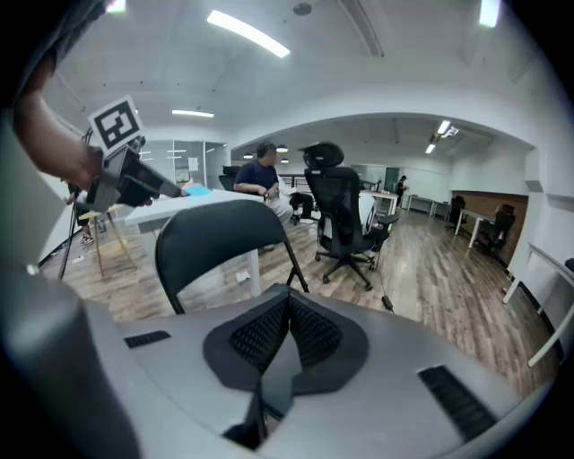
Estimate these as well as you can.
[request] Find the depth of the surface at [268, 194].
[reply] 1.58m
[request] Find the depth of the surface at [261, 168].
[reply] 1.47m
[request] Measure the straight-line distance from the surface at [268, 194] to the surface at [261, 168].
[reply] 0.33m
